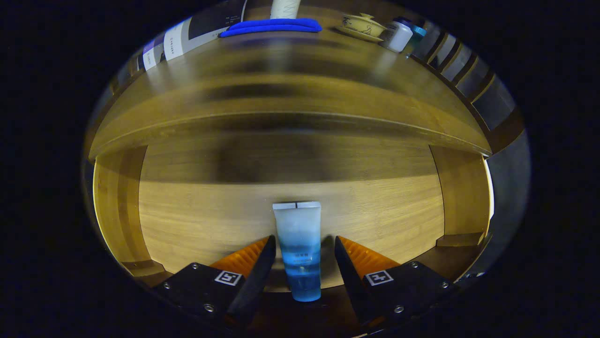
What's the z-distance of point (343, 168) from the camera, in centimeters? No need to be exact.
17
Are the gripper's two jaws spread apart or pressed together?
The two jaws are spread apart.
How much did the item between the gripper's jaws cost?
The photo doesn't show its price, so I can't tell.
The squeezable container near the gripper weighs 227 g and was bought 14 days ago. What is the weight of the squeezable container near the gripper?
227 g
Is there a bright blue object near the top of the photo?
Yes, there is.
